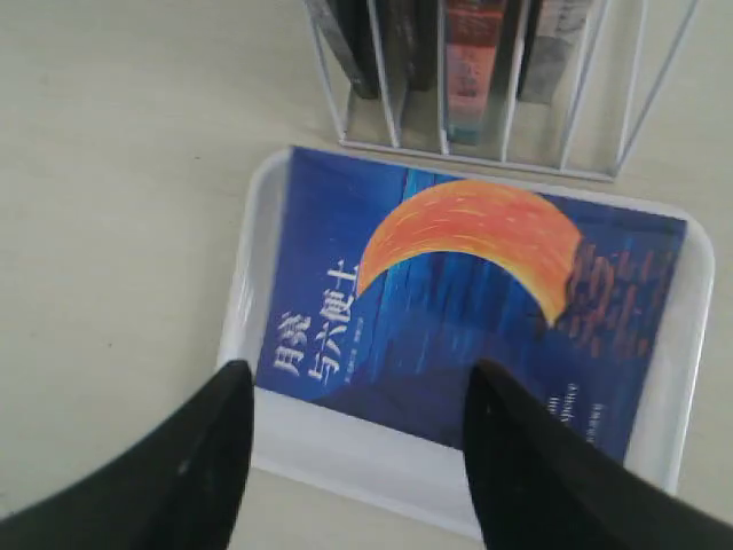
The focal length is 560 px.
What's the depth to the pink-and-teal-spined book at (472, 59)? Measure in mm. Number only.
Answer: 203
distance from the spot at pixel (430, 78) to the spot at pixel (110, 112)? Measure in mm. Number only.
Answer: 225
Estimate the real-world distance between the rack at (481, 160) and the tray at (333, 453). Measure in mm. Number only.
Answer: 193
